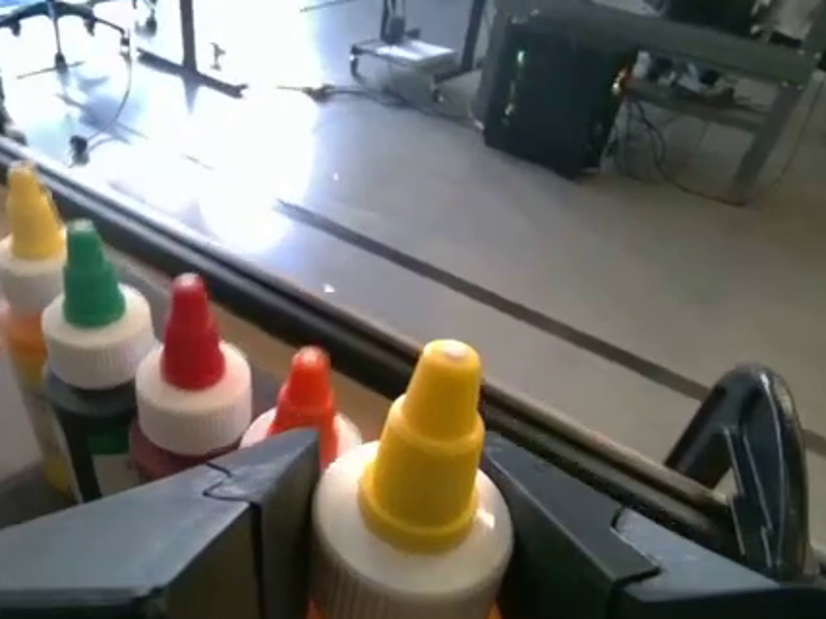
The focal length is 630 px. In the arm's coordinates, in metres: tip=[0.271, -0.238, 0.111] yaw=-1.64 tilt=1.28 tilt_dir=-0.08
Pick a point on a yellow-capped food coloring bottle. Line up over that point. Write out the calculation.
Yellow-capped food coloring bottle: at (422, 505)
Going straight down, the gripper lands: below the picture
Error right in the picture ≈ -0.001 m
Error up in the picture ≈ -0.027 m (as if seen from straight overhead; perspective puts the point's pixel above the landing spot)
Picture right, in the arm's axes = (cos(yaw), sin(yaw)) = (cos(-1.64), sin(-1.64)) = (-0.069, -0.998)
Picture up, in the arm's axes = (-sin(yaw), cos(yaw)) = (0.998, -0.069)
Move = error right × picture right + error up × picture up = -0.001 × (-0.069, -0.998) + (-0.027) × (0.998, -0.069) = (-0.027, 0.003) m
Goal = tip + move = (0.271, -0.238) + (-0.027, 0.003) = (0.244, -0.235) m
Distance to move = √((-0.027)² + 0.003²) = 0.027 m
Lined up to begin with (within 0.02 m)? 0.027 ≥ 0.02, so no
